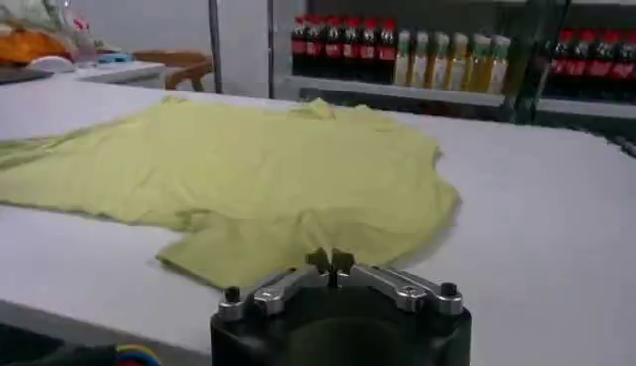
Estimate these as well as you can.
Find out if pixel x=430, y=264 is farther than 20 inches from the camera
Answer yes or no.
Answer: no
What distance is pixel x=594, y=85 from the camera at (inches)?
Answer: 46.9 inches
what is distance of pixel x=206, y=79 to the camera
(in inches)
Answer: 83.2 inches
